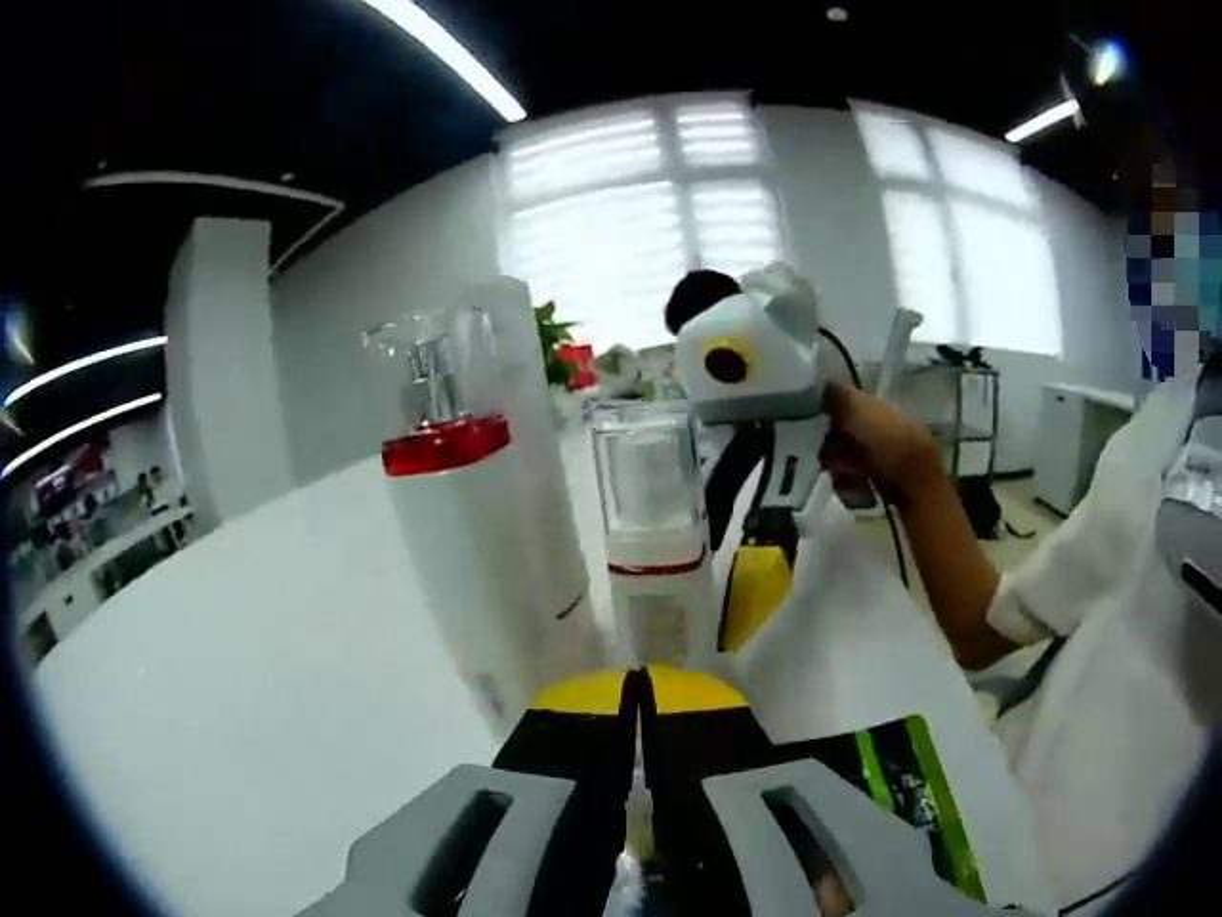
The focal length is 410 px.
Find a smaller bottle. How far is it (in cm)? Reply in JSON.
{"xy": [659, 562], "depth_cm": 11.3}
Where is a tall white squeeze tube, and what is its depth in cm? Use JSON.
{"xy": [548, 533], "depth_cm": 16.6}
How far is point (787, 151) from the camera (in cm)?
172.4
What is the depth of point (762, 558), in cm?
16.8
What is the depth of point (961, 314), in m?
1.813
